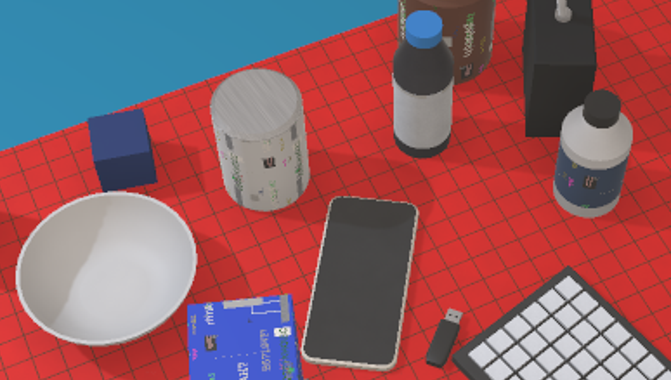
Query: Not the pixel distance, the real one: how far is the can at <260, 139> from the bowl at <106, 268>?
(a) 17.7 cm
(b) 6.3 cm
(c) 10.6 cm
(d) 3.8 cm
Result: a
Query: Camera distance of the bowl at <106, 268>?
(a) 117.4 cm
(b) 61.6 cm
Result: a
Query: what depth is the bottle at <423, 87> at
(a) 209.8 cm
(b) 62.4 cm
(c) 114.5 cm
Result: c
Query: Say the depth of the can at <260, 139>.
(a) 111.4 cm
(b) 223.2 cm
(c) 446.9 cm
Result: a
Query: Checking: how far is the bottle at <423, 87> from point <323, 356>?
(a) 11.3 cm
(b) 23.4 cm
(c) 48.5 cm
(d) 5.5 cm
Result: b
